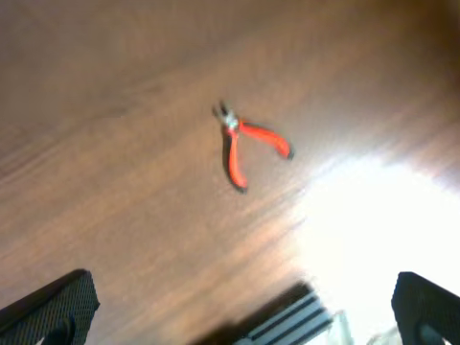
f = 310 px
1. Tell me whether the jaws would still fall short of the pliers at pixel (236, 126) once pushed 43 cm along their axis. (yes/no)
No
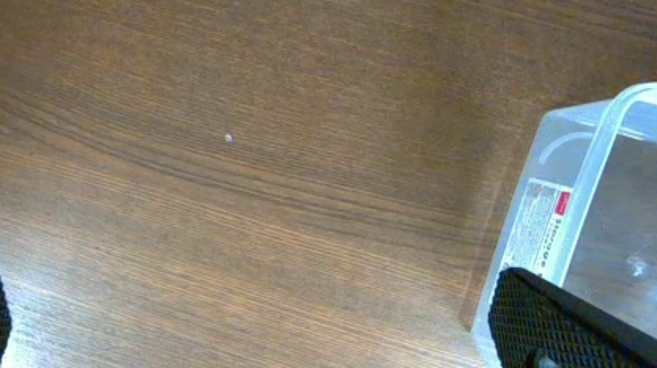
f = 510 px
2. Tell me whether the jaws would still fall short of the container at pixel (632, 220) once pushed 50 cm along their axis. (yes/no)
No
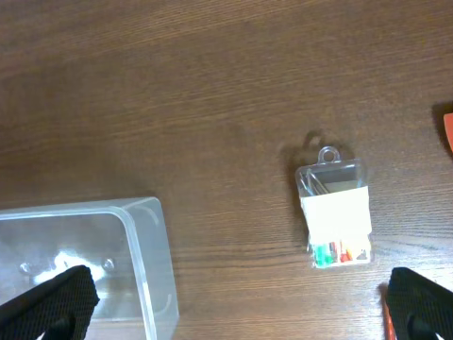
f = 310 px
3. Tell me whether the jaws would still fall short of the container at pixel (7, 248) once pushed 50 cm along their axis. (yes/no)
No
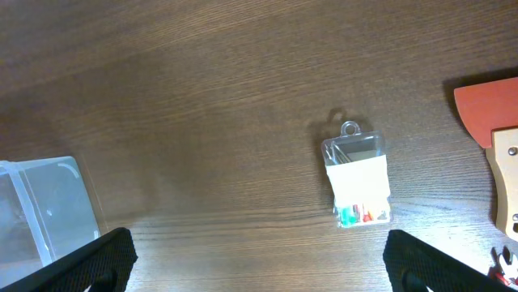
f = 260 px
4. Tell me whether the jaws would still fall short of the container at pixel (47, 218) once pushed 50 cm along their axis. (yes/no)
No
